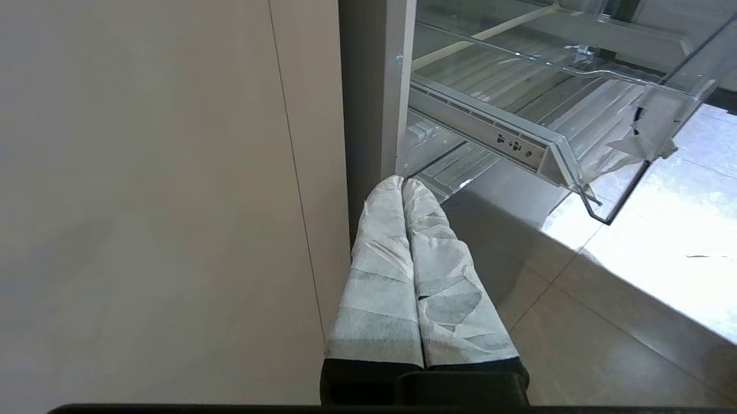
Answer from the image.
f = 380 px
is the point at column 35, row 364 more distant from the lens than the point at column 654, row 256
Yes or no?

no

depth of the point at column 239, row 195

326 millimetres

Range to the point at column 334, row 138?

384 millimetres

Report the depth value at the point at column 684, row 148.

1741 millimetres

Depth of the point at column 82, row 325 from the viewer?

278 millimetres

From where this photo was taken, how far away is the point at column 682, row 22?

570 millimetres

